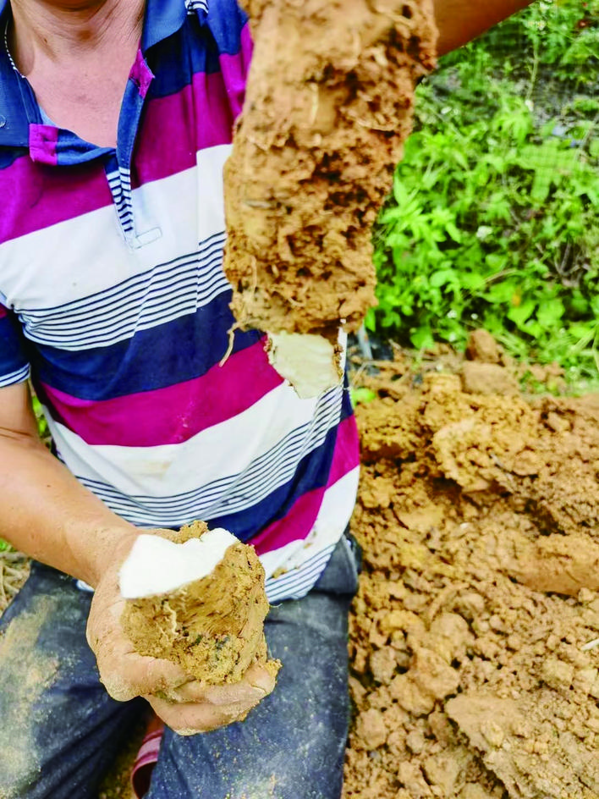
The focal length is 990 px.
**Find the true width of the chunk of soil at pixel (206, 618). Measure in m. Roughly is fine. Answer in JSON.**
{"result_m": 0.12}

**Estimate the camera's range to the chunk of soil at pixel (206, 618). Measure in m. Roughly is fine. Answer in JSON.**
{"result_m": 0.84}

